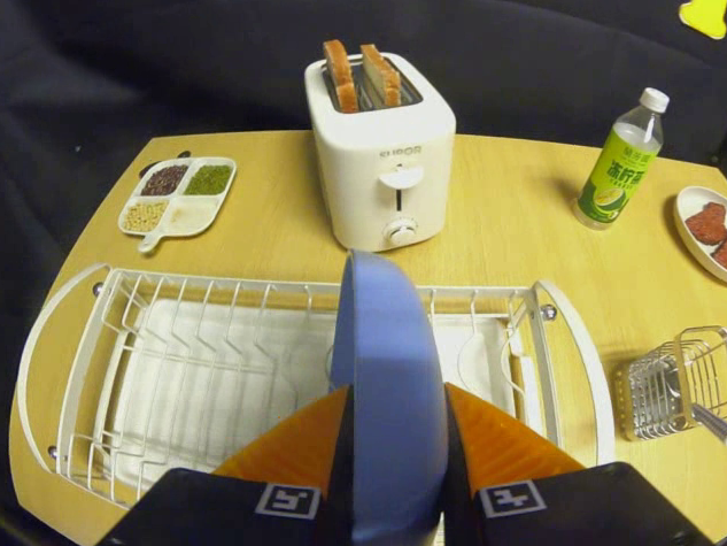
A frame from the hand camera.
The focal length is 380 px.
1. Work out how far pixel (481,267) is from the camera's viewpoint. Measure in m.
0.385
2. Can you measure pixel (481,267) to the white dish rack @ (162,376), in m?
0.352
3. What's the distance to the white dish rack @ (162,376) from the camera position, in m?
0.318
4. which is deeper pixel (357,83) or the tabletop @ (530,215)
tabletop @ (530,215)
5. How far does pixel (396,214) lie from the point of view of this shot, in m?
0.340
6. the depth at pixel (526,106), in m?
0.535
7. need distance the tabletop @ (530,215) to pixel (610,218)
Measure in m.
0.106
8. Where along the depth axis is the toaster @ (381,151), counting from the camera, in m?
0.274
